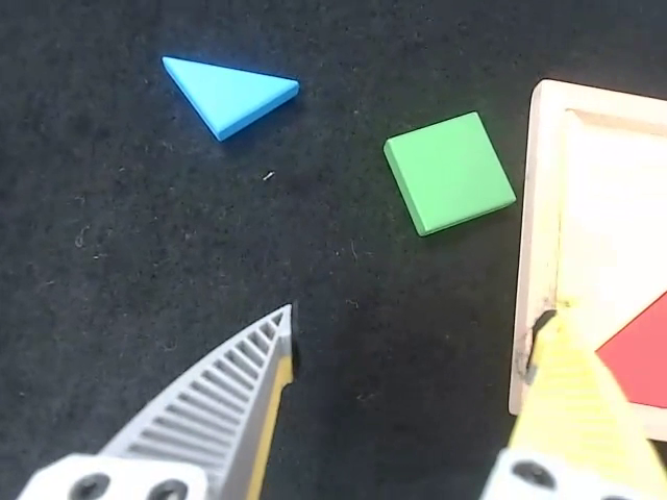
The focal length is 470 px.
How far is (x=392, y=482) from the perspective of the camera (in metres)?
0.147

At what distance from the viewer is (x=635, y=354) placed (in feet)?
0.523

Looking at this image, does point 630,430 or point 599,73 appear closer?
point 630,430

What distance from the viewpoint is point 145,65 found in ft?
0.560

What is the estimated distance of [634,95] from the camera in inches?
7.04

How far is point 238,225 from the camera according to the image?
0.527 ft

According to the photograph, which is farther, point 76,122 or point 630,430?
point 76,122

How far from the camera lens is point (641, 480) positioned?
0.230 feet

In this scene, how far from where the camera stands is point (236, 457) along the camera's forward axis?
8.3cm

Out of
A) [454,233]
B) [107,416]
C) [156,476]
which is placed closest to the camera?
[156,476]

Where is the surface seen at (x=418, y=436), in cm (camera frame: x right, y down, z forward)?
(3.0, 6.1, 15.1)

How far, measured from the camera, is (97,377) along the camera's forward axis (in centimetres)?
14.7

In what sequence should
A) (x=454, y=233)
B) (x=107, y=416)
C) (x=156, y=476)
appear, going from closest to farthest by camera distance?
1. (x=156, y=476)
2. (x=107, y=416)
3. (x=454, y=233)

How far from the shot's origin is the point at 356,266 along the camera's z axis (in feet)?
0.527

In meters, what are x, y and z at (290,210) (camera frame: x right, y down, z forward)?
(-0.011, -0.011, 0.163)

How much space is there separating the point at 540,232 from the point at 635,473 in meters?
0.104

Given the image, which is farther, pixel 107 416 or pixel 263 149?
pixel 263 149

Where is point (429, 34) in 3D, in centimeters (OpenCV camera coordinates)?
(4.1, -8.0, 18.3)

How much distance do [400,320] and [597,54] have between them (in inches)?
5.19

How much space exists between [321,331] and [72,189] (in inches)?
3.77

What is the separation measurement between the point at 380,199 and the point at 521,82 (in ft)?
0.239

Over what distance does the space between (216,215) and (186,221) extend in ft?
0.033

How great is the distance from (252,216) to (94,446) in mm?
85
